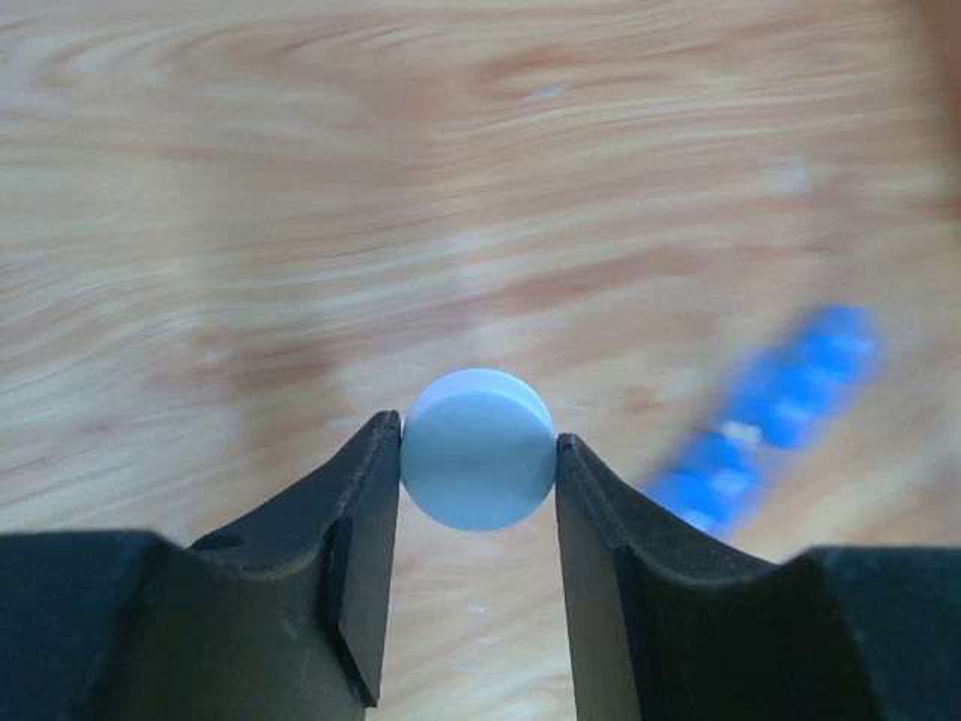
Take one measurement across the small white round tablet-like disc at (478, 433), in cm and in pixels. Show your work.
Physical size ≈ 3.9 cm
Opposite edges: (478, 370), (478, 529)
Apparent size = 529 - 370 = 159 px
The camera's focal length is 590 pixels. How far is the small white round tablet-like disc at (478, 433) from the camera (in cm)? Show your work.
Distance = focal length * physical size / apparent size = 590 * 3.9 / 159 = 14.5 cm
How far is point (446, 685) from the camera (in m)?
0.25
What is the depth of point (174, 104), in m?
0.20
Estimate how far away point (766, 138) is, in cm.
30.6
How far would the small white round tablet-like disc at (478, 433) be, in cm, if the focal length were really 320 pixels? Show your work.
Distance = focal length * physical size / apparent size = 320 * 3.9 / 159 = 7.8 cm
